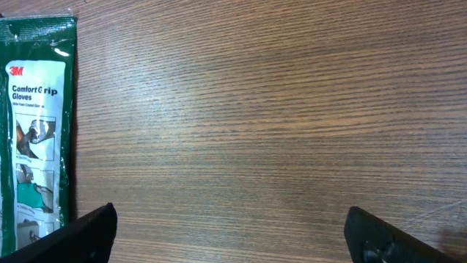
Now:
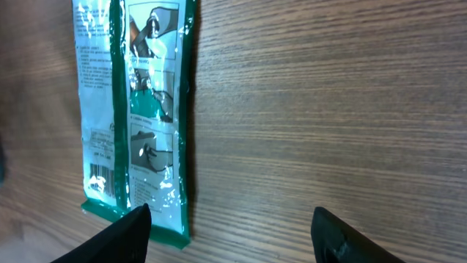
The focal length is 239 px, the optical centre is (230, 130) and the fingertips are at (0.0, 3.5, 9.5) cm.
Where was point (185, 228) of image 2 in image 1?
out of view
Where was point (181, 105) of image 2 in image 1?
[61, 196]
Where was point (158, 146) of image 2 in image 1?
[40, 233]
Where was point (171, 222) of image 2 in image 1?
out of view
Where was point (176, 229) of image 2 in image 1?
out of view
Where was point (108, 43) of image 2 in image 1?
out of view
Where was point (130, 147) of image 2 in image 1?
[17, 233]
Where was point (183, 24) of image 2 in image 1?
[60, 133]
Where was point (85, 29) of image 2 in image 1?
out of view
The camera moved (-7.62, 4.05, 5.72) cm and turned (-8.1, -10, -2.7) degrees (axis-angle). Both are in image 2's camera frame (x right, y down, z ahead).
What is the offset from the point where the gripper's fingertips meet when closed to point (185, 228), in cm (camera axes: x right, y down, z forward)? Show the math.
Match in image 1: out of view, so can't triangulate
Depth ~ 21.3 cm
Right of the camera = (x - centre x) * depth / focal length = (185 - 230) * 21.3 / 239 = -4.0 cm
Down from the camera = (y - centre y) * depth / focal length = (228 - 130) * 21.3 / 239 = 8.7 cm
From the fingertips = (right, down, depth) - fingertips = (-4.0, 8.7, 21.3) - (0.0, 3.5, 9.5) = (-4.0, 5.2, 11.8) cm
Between the fingers? no
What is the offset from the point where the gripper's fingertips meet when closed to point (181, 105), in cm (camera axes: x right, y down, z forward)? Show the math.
Match in image 1: (61, 196)
Lens distortion: small
Without the rotation = (61, 196) rotated by (8.1, 10, 2.7) degrees = (119, 150)
Disparity in x = 119 - 181 = -62 px
Pixels from centre = 119 - 230 = -111 px
Depth = (focal length * move right - pixels from centre * move ahead) / disparity = (239 * (-7.62) - (-111) * 5.72) / (-62) = (-1821.18 - (-634.92)) / (-62) = -1186.26 / (-62) = 19.1 cm
Right of the camera = (x - centre x) * depth / focal length = (181 - 230) * 19.1 / 239 = -3.9 cm
Down from the camera = (y - centre y) * depth / focal length = (105 - 130) * 19.1 / 239 = -2.0 cm
From the fingertips = (right, down, depth) - fingertips = (-3.9, -2.0, 19.1) - (0.0, 3.5, 9.5) = (-3.9, -5.5, 9.6) cm
Between the fingers? no
